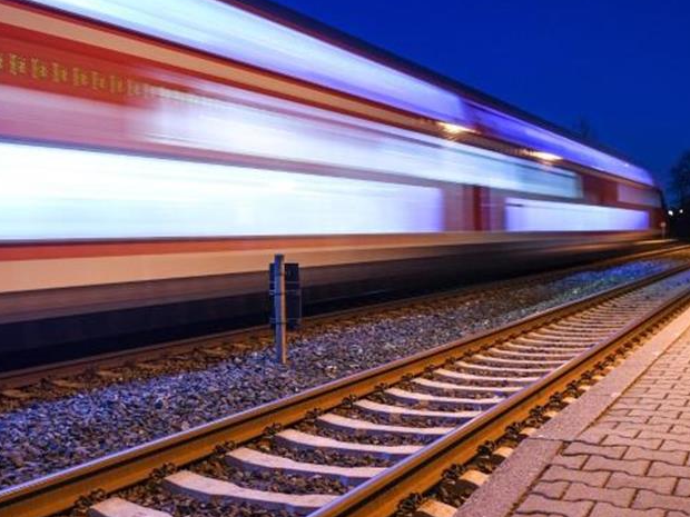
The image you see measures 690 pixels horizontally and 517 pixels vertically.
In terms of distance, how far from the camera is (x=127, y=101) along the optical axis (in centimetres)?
812

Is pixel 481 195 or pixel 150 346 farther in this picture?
pixel 481 195

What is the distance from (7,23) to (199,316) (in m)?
3.80

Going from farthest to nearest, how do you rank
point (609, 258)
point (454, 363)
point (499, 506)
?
1. point (609, 258)
2. point (454, 363)
3. point (499, 506)

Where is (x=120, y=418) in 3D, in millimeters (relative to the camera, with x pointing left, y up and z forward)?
(1554, -1113, 6434)

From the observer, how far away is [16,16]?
712 cm

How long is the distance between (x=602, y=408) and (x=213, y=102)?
4885 millimetres

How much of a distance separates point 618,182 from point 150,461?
25.9 m

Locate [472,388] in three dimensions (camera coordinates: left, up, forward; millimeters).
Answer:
(-1021, -1042, 7328)

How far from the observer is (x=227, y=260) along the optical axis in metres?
9.31

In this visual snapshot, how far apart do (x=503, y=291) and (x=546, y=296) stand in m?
1.06

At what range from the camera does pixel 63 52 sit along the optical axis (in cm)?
752

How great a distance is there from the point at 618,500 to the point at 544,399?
2.59m

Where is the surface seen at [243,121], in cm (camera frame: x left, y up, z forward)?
(104, 140, 955)

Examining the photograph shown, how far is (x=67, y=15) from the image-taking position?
755cm

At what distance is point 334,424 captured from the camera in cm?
617

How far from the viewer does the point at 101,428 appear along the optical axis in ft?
20.2

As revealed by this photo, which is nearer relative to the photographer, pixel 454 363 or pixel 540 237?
pixel 454 363

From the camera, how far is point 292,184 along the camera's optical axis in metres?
10.4

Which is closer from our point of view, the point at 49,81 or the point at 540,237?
the point at 49,81

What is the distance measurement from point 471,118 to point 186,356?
8.20 metres

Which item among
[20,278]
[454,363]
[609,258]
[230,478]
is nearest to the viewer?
[230,478]

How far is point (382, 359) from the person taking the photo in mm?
9217
